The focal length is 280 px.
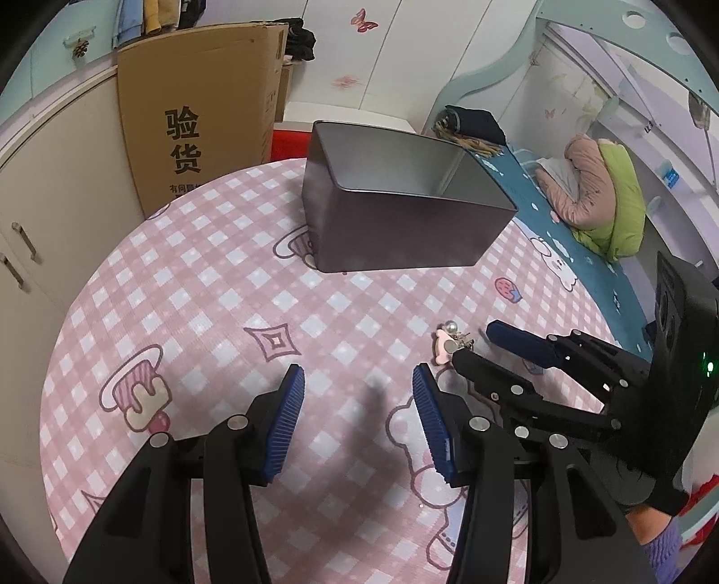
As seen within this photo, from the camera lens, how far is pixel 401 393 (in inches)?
6.05

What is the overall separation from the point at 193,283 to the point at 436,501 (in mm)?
197

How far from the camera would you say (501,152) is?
1.213 meters

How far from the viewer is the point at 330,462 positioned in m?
0.124

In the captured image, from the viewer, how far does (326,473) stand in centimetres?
12.0

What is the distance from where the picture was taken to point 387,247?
0.178m

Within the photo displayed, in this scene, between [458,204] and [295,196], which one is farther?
[295,196]

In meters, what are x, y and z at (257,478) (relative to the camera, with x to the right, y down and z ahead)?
(-0.029, 0.050, 0.062)

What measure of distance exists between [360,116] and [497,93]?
31.97 inches

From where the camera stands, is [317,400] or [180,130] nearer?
[317,400]

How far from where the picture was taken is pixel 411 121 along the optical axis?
128.2cm

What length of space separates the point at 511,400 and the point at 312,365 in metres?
0.107

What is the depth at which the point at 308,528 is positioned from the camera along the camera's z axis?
0.101m

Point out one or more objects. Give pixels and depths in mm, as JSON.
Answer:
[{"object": "jewelry", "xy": [446, 342], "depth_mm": 179}, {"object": "tin box", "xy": [404, 224], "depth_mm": 162}, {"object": "tall cardboard box", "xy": [202, 117], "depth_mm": 523}, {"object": "bed", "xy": [552, 227], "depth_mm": 1010}]

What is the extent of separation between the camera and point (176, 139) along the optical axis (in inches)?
21.71

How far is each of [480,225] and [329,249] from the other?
4.24 inches

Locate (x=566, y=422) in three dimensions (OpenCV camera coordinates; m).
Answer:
(0.096, 0.057, 0.095)

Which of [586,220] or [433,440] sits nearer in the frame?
[433,440]
